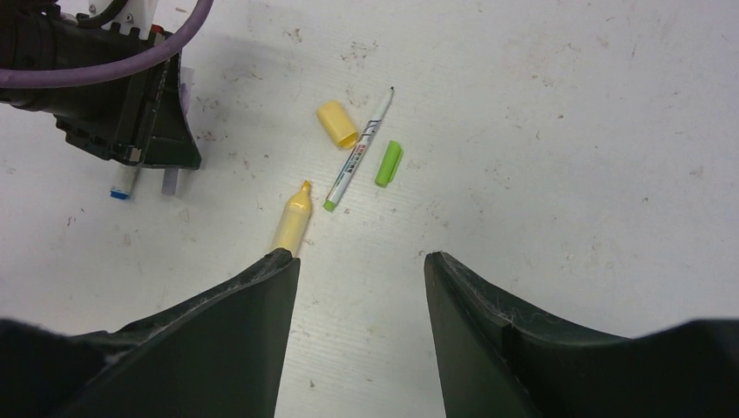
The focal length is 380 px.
Reading the photo as a north-up map, which of the yellow cap near x=336, y=122 or the yellow marker near x=291, y=222 would you reach first when walking in from its northern edge?
a) the yellow marker b) the yellow cap
b

With y measured upward from the image's bottom edge, is the y of the yellow cap near x=336, y=122 less than the y of the yellow marker near x=291, y=222?
a) yes b) no
b

